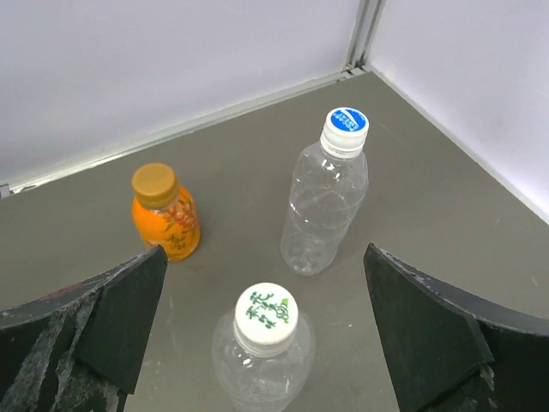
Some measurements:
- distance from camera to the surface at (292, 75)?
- 25.0 inches
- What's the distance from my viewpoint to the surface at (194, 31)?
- 18.6 inches
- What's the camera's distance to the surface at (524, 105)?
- 18.2 inches
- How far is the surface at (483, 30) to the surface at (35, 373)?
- 23.7 inches
